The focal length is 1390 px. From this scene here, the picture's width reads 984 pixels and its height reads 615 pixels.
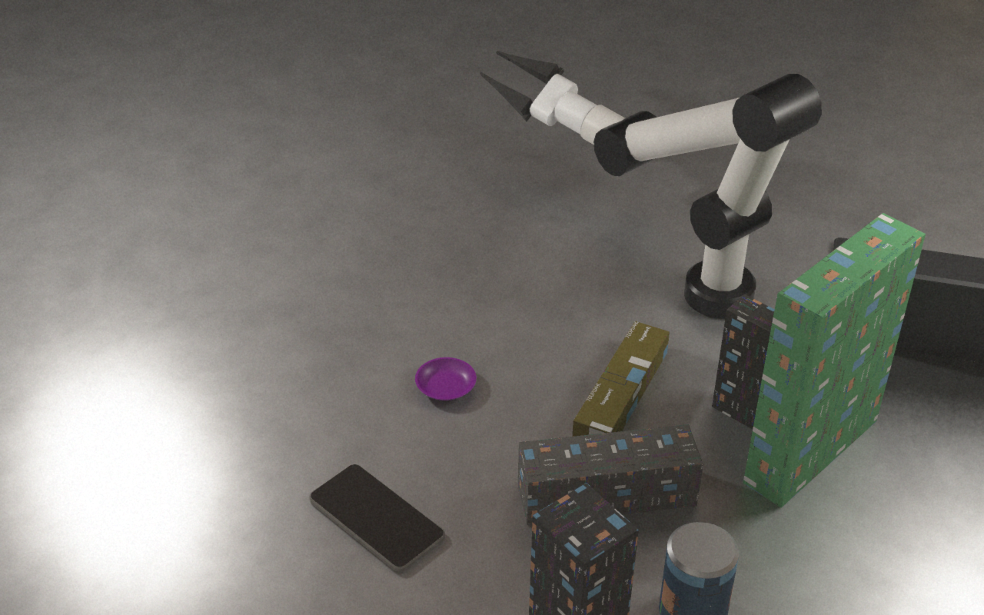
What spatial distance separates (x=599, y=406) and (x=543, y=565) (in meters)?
0.35

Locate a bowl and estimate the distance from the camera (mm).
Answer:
(445, 378), 1784 mm

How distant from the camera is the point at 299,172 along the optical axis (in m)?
2.14

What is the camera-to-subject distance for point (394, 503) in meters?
1.62

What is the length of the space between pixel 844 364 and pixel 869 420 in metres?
0.19

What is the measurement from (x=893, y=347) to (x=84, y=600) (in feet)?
3.17

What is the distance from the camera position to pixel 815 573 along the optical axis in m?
1.55

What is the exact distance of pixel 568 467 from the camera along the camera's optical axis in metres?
1.58

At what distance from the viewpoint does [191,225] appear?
203.3cm

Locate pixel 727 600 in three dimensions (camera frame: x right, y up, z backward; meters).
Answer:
(0.247, -0.308, -1.461)

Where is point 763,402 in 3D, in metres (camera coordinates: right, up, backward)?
(0.305, -0.106, -1.560)

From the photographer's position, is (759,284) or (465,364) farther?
(759,284)

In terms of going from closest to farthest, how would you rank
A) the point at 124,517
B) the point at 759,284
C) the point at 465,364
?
the point at 124,517
the point at 465,364
the point at 759,284

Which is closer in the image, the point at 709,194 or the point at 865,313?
the point at 865,313

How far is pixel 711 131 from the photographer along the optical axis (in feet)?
5.80

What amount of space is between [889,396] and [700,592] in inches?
18.97

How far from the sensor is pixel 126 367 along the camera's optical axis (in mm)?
1801

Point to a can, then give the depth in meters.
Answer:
(699, 570), 1.416 meters

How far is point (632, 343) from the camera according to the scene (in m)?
1.78
